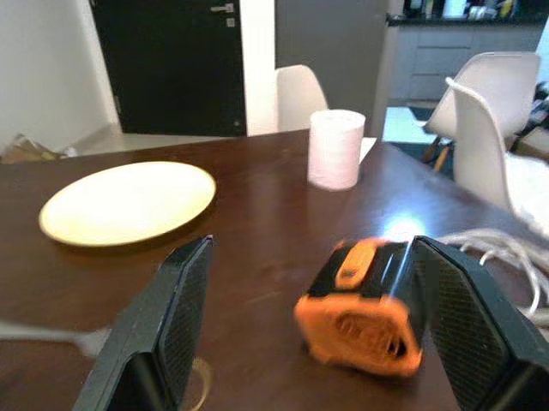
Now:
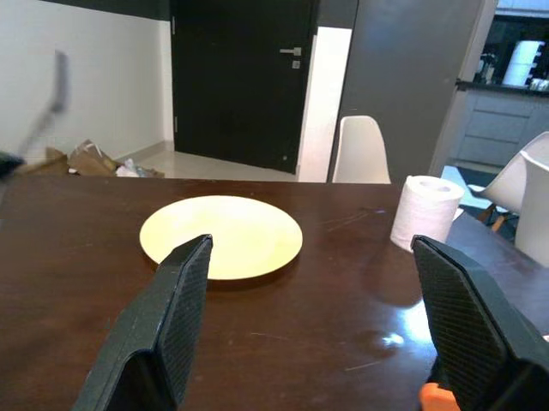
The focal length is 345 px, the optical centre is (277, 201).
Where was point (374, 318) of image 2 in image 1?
[280, 253]
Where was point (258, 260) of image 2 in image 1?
[169, 219]
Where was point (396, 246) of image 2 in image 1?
[312, 184]
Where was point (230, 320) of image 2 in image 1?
[133, 279]
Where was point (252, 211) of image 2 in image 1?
[169, 174]
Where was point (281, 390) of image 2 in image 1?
hidden
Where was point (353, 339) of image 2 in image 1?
[256, 275]
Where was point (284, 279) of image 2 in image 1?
[194, 232]
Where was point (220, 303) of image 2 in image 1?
[124, 265]
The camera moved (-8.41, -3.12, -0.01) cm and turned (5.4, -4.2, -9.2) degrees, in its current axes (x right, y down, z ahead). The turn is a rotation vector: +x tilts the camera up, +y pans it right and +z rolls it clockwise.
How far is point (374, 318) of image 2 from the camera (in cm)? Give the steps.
Match in image 1: (280, 253)
Lens distortion: small
Without the rotation = (280, 253) rotated by (-5.4, 4.2, 9.2) degrees = (294, 289)
Disparity in x = 294 - 374 = -80 px
Pixels from centre = 294 - 277 = 17 px
Depth = (focal length × move right - pixels from centre × move ahead) / disparity = (345 × (-8.41) - 17 × (-0.01)) / (-80) = (-2901.45 - (-0.17)) / (-80) = -2901.28 / (-80) = 36.3 cm
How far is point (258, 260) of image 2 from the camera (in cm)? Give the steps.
Match in image 1: (169, 219)
Lens distortion: small
Without the rotation = (169, 219) rotated by (-5.4, 4.2, 9.2) degrees = (191, 236)
Disparity in x = 191 - 258 = -67 px
Pixels from centre = 191 - 277 = -86 px
Depth = (focal length × move right - pixels from centre × move ahead) / disparity = (345 × (-8.41) - (-86) × (-0.01)) / (-67) = (-2901.45 - 0.86) / (-67) = -2902.31 / (-67) = 43.3 cm
